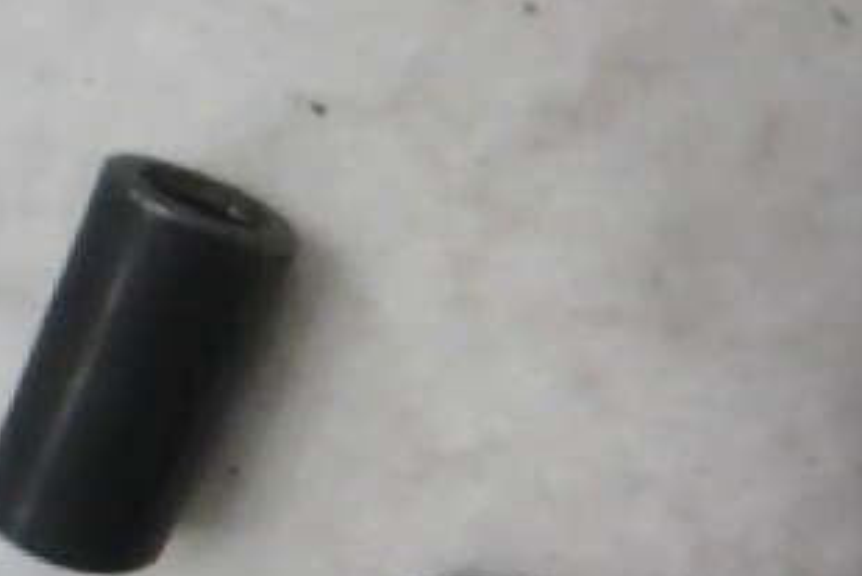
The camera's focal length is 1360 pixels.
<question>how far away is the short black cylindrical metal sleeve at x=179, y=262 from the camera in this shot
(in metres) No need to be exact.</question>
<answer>0.11 metres</answer>
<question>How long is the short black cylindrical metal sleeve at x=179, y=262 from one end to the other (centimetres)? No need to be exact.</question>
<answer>4 centimetres</answer>
